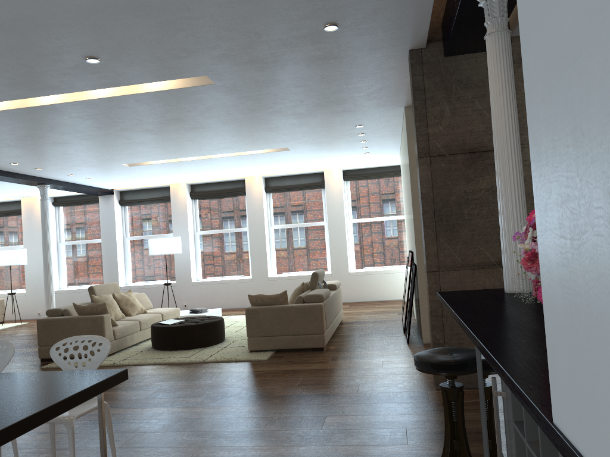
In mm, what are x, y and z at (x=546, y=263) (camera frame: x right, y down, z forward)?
(466, 67, 1019)

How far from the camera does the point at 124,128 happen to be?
6.77 m

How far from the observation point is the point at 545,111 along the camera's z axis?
0.95 m

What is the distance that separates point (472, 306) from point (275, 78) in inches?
129

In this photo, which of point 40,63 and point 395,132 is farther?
point 395,132

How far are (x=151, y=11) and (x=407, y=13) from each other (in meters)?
1.84

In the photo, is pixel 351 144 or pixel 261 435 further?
pixel 351 144

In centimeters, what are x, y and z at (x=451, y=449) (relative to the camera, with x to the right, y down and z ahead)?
(77, 116, 278)

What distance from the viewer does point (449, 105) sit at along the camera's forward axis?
4.62 metres

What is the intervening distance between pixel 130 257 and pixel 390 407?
1012 centimetres

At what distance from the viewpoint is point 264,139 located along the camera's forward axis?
26.5 ft

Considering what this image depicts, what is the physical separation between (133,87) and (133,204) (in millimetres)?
7952

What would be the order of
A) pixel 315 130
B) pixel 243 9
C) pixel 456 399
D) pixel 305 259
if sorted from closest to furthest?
pixel 456 399, pixel 243 9, pixel 315 130, pixel 305 259

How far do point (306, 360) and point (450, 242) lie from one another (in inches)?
95.8

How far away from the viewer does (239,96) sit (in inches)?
225

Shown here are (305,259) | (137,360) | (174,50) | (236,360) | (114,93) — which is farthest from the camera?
(305,259)

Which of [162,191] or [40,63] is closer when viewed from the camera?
[40,63]

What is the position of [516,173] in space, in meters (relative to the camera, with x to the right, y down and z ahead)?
(1.33, -0.35, 3.33)

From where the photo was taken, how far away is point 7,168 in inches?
353

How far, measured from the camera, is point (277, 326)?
6.68m

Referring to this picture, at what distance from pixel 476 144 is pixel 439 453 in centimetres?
258

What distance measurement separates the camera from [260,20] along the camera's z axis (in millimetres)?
3870

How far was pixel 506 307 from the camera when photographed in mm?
2718
